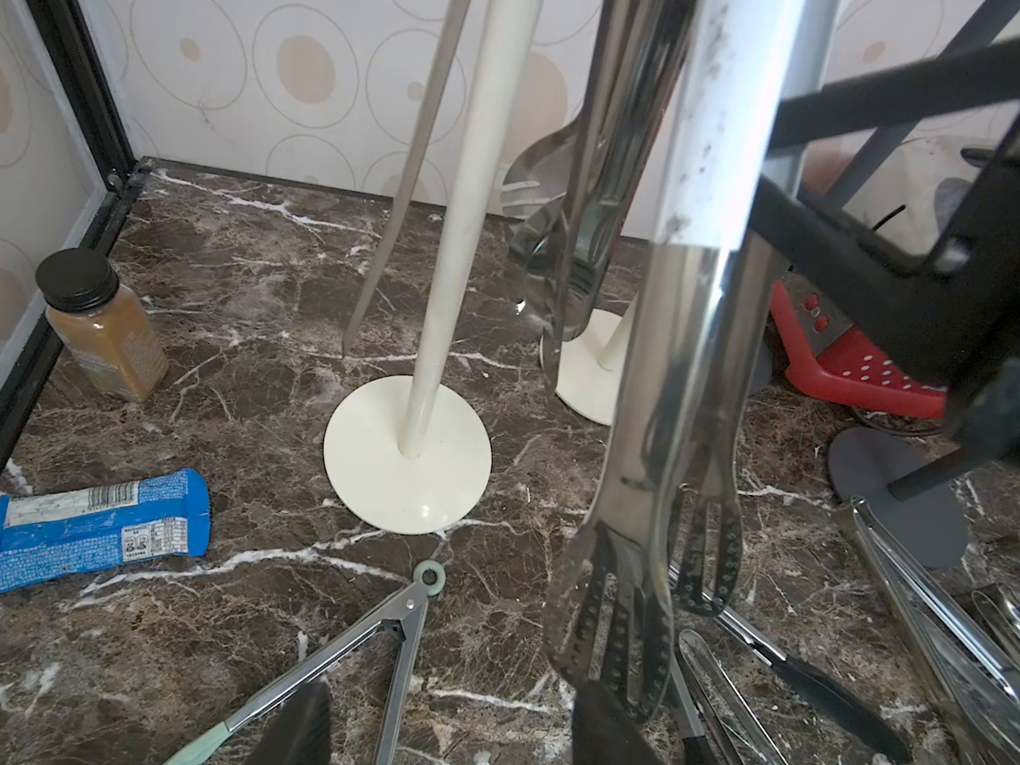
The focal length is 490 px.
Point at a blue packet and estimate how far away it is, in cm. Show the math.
Pixel: (100, 528)
Edge pixels: (83, 490), (99, 570)
Size in pixels = sqrt((99 - 83)^2 + (570 - 490)^2) = 82 px
Real size: about 5.3 cm
Depth = focal length * real size / size in pixels = 490 * 5.3 / 82 = 31.7 cm
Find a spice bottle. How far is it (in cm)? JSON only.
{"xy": [95, 311], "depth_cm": 31.9}
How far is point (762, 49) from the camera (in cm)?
9.9
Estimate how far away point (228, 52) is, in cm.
48.5
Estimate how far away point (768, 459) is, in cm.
47.8
